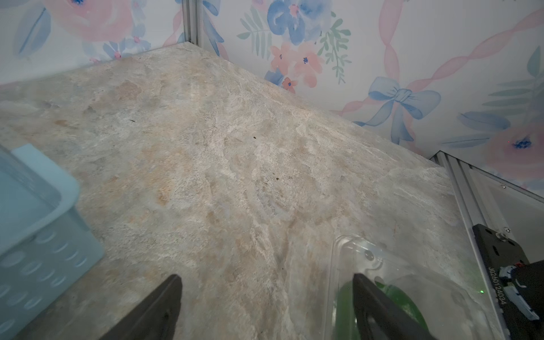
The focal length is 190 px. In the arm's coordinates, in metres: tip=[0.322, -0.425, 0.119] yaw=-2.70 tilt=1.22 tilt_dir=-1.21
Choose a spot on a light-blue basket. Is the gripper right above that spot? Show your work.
Light-blue basket: at (50, 247)
Where the gripper would land: (243, 317)
Error right in the picture: about -0.134 m
Error up in the picture: about 0.023 m
Picture right, in the arm's axes = (cos(yaw), sin(yaw)) = (cos(-2.70), sin(-2.70)) = (-0.904, -0.427)
Picture up, in the arm's axes = (-sin(yaw), cos(yaw)) = (0.427, -0.904)
Move = error right * picture right + error up * picture up = -0.134 * (-0.904, -0.427) + 0.023 * (0.427, -0.904) = (0.131, 0.036) m
Goal = tip + move = (0.322, -0.425) + (0.131, 0.036) = (0.453, -0.389) m
Length of the move = sqrt(0.131^2 + 0.036^2) = 0.136 m
Lined up (within 0.02 m)? 0.136 >= 0.02, so no
